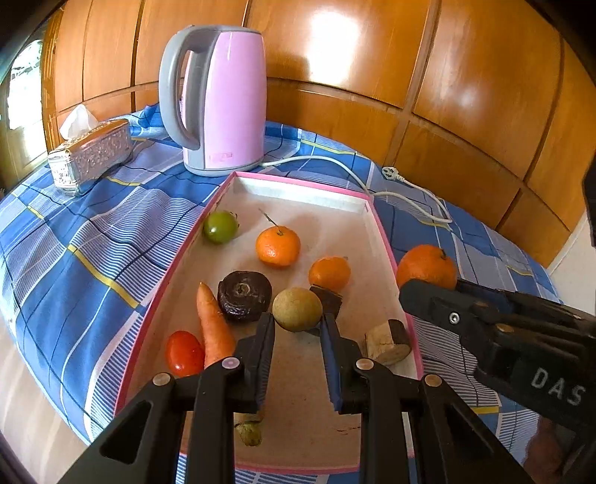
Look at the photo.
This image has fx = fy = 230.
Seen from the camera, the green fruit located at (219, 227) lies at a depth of 20.3 cm.
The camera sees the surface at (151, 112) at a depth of 44.9 cm.
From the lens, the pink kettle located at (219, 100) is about 24.1 cm away.
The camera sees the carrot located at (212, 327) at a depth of 13.5 cm.
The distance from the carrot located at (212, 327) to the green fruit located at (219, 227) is 10.1 cm.
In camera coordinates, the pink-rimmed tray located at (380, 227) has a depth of 24.5 cm.
